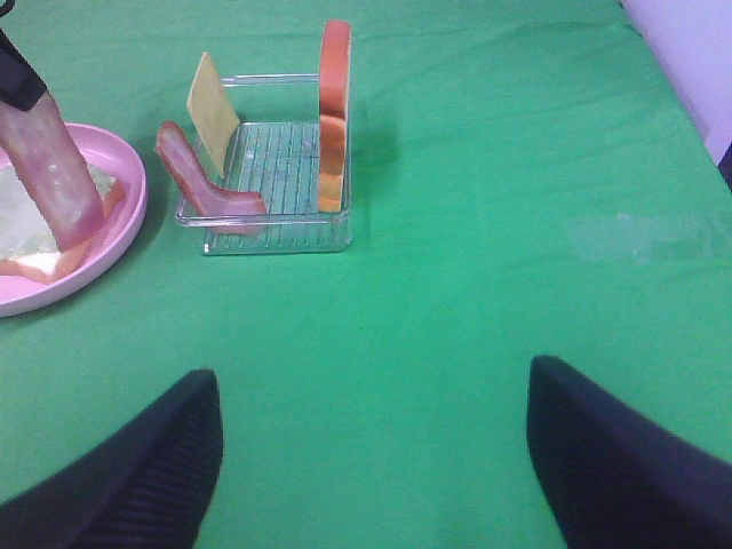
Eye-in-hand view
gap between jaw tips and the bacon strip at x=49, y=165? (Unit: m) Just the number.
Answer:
0.38
